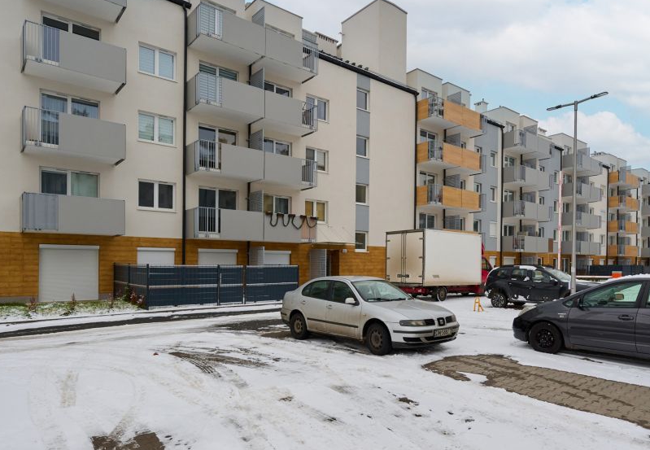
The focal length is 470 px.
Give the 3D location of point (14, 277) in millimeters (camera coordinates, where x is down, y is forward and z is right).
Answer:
(1971, 17739, -11337)

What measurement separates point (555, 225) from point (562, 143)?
32.6 ft

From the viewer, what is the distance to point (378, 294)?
383 inches

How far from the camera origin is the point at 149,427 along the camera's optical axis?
5.08 metres

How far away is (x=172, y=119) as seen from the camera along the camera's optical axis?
22251mm

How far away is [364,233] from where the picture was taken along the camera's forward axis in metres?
28.7

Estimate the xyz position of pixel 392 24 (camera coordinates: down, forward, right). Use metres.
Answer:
(-13.67, 32.47, 4.69)

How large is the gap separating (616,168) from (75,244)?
200 feet

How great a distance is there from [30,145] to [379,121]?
1933 centimetres

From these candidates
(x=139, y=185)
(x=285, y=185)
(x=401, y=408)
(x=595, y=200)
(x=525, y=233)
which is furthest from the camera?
(x=595, y=200)

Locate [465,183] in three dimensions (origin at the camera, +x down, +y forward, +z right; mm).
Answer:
(-3264, 36643, 11219)

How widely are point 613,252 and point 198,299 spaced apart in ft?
175

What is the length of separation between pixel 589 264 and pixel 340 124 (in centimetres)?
3556

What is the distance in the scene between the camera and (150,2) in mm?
21967

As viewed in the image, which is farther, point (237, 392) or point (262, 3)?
point (262, 3)

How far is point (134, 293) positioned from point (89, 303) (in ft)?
5.45

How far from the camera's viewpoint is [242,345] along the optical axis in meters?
9.75

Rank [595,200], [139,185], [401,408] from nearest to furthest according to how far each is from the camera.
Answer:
[401,408]
[139,185]
[595,200]

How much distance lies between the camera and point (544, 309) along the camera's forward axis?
8.88 meters

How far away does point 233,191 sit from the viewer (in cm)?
2387

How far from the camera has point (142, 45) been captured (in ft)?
71.4

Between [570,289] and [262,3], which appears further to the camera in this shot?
[262,3]
